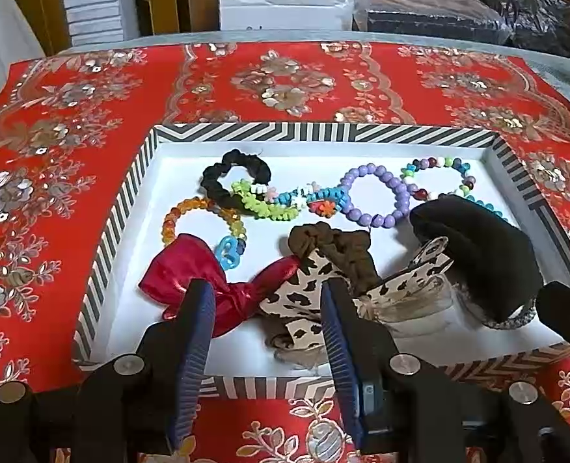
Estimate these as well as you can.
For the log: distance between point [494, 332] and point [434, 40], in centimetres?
I get 56.3 centimetres.
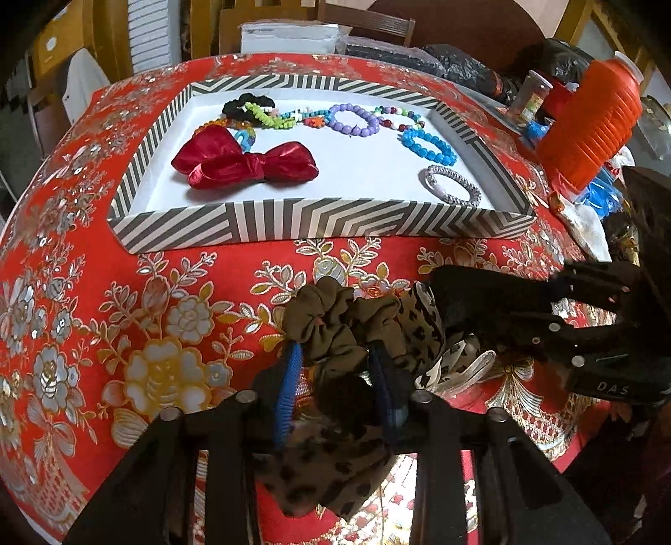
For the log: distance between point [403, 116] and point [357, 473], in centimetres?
I get 36.7 centimetres.
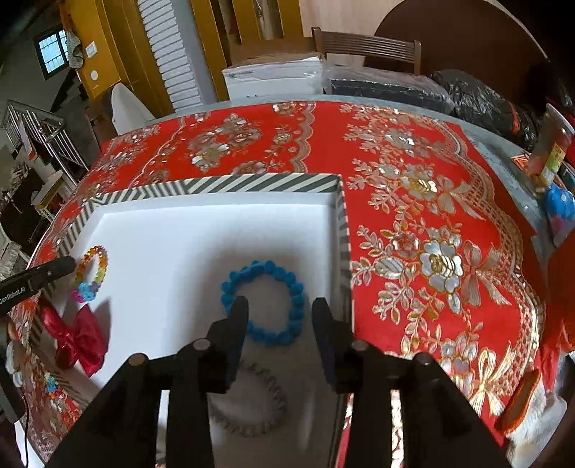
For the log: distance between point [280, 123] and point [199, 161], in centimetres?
I get 14.0 centimetres.
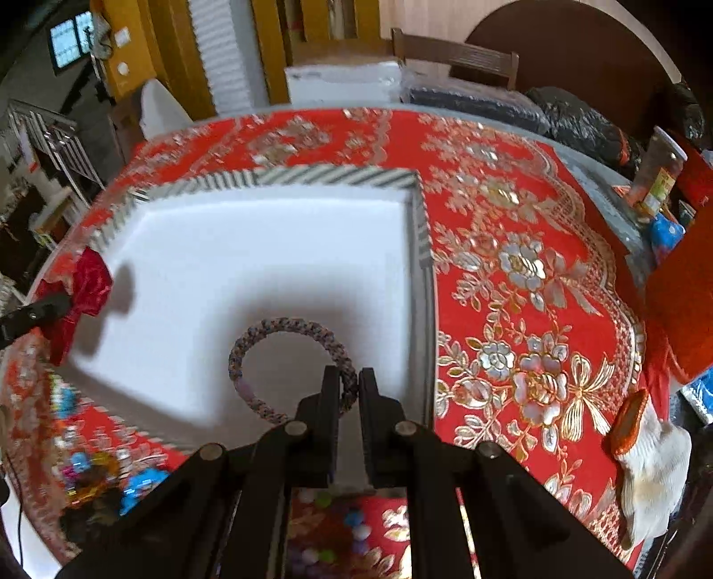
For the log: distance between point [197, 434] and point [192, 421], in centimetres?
I get 1.0 centimetres.
